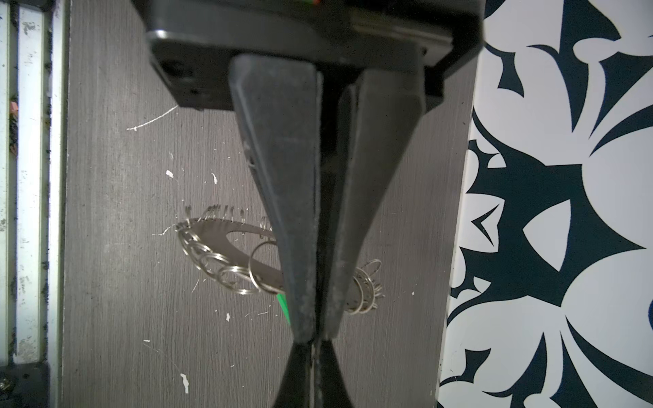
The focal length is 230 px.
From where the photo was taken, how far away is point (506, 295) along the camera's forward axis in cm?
46.9

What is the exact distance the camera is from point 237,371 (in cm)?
38.9

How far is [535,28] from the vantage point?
0.445 metres

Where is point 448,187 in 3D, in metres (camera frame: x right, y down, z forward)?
(0.310, -0.039, 0.519)

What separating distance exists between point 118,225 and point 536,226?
2.297 feet

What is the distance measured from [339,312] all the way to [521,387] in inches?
23.92

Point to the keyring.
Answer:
(226, 236)

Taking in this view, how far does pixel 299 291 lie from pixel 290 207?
0.026 meters

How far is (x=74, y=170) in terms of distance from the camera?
295 mm

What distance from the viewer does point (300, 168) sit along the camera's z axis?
0.061 metres

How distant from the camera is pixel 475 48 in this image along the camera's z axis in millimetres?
72

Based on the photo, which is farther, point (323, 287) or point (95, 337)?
point (95, 337)

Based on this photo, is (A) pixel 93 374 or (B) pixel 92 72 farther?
(A) pixel 93 374

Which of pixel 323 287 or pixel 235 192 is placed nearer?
pixel 323 287

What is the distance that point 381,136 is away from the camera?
63 mm

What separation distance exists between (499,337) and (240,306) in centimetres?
53.0

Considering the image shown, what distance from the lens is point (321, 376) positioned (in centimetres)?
6.9

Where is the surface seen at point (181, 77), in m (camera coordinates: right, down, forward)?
(-0.035, -0.032, 0.060)
